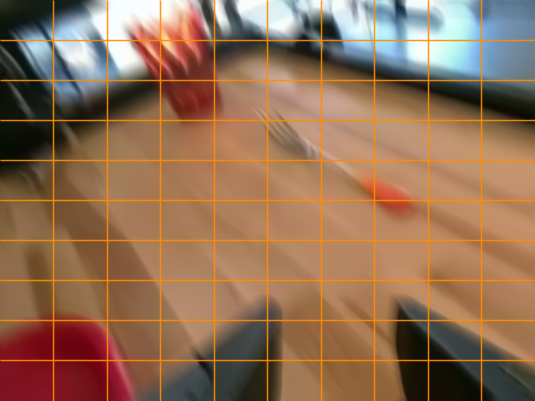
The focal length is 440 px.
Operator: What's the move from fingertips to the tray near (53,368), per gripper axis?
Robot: 7.0 inches to the left, 4.9 inches down, 5.9 inches forward.
